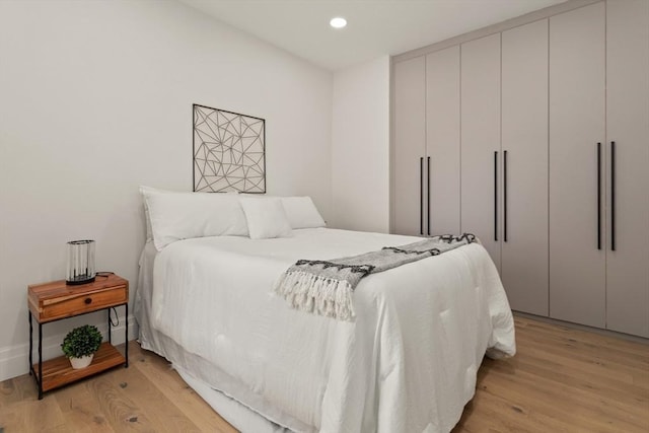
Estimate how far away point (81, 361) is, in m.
1.85
